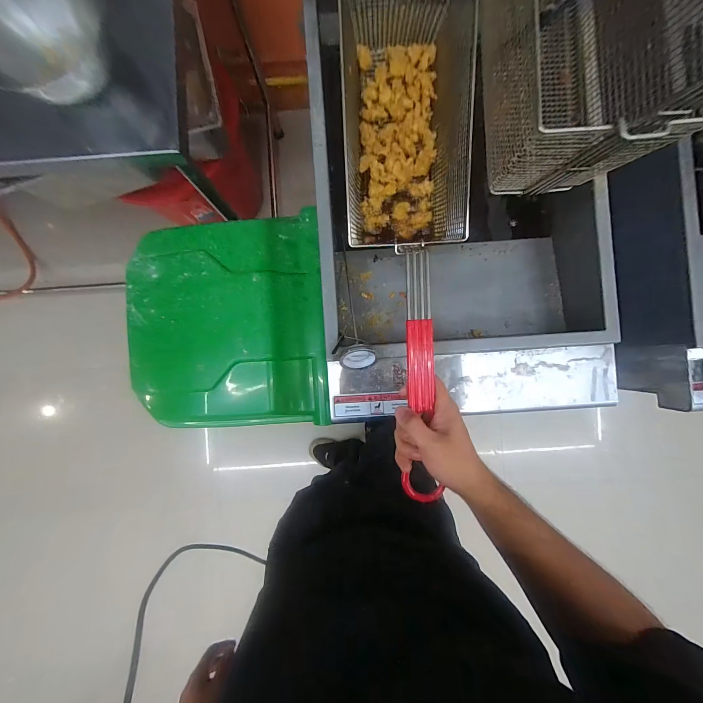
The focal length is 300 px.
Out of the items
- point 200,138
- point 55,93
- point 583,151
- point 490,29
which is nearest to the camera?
point 583,151

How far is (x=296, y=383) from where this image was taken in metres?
0.527

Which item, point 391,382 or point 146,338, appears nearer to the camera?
point 391,382

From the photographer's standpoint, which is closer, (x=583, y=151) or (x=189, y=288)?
(x=583, y=151)

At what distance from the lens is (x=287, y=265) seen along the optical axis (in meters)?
0.554

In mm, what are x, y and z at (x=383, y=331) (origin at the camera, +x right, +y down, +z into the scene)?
(50, -32, 477)

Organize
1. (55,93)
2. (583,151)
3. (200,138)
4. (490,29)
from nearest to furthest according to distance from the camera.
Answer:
(583,151) < (490,29) < (55,93) < (200,138)

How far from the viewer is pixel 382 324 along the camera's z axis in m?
0.480

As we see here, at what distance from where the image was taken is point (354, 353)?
388 millimetres

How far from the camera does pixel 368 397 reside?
1.362ft

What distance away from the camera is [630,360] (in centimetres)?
48.3

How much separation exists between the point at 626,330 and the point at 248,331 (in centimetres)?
61.7

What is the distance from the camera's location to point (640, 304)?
1.511 feet

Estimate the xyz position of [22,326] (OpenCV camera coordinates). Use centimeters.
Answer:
(-124.9, -9.6, 115.2)

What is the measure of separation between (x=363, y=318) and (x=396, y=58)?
1.309 ft

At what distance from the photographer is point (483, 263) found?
1.619 ft

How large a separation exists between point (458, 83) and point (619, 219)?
0.322 meters

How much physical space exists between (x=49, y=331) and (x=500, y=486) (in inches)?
66.65

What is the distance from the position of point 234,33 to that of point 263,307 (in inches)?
38.09

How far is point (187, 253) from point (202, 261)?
1.41 inches

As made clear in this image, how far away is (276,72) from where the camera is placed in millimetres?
1108

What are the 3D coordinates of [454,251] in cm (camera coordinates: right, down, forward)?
(16.7, -16.4, 49.4)

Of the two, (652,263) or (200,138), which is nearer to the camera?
(652,263)
